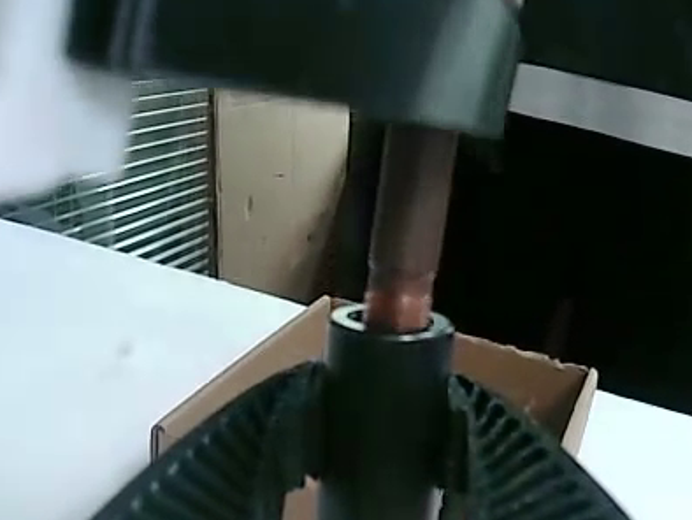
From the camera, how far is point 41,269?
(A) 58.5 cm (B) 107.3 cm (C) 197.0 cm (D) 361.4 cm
A
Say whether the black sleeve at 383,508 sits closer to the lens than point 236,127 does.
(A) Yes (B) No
A
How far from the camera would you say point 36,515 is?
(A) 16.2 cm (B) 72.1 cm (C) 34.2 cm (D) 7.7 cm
C
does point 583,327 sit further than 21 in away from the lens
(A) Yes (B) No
A
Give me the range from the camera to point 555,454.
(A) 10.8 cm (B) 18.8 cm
A
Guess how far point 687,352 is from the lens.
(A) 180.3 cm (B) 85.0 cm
B
